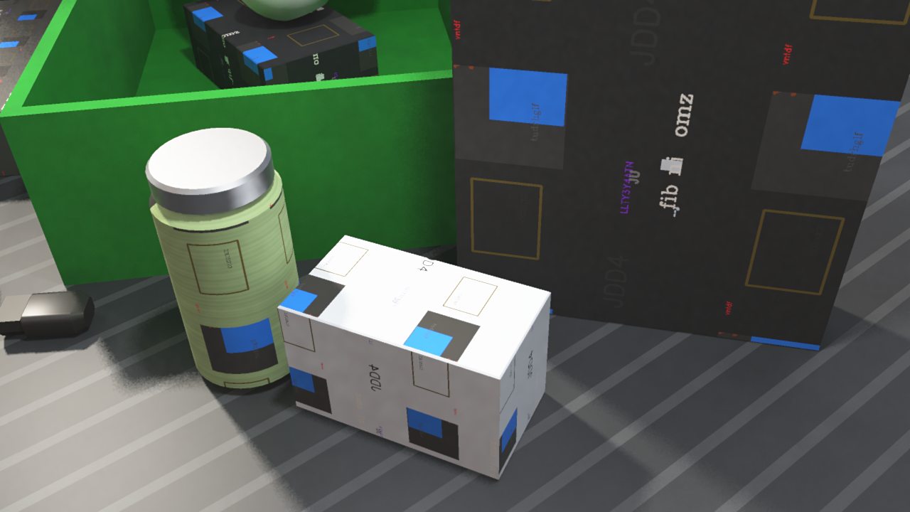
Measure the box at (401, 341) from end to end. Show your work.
Real size ≈ 14.2 cm
Edge pixels: (285, 299), (543, 393)
Size in pixels = √((543 − 285)² + (393 − 299)²) = 275 px
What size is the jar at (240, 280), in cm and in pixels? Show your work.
Real size ≈ 13.8 cm
Edge pixels: (197, 131), (270, 382)
Size in pixels = √((270 − 197)² + (382 − 131)²) = 261 px
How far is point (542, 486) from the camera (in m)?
0.42
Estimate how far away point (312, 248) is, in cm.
55.6
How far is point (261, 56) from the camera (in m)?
0.66
